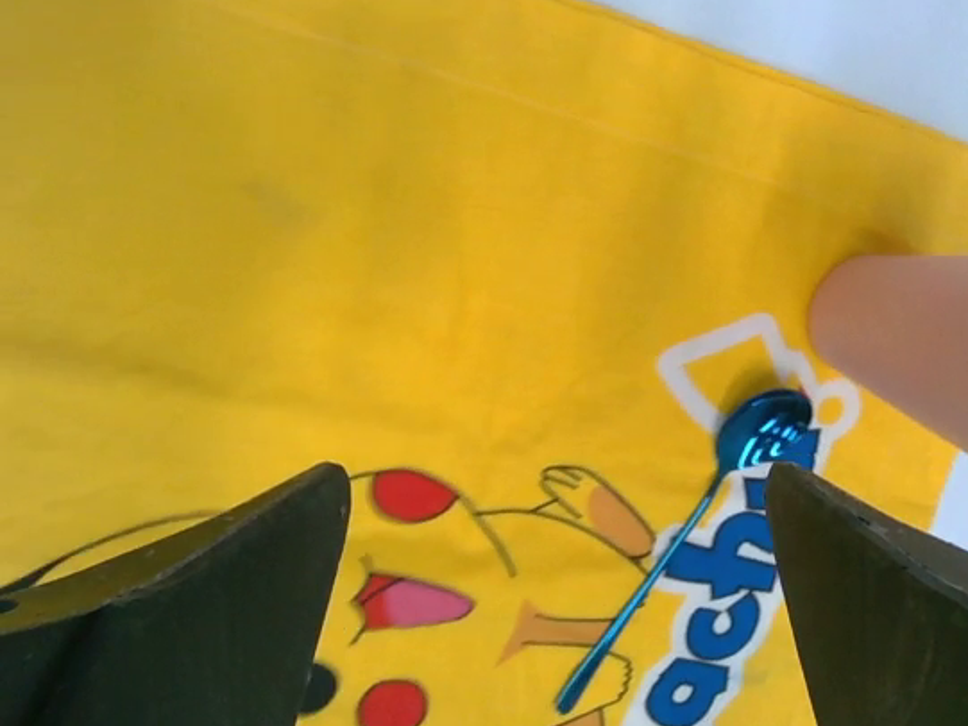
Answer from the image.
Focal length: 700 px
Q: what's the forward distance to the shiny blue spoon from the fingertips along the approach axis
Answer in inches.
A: ~4.9in
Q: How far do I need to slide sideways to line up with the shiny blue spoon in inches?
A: right: 4.0in
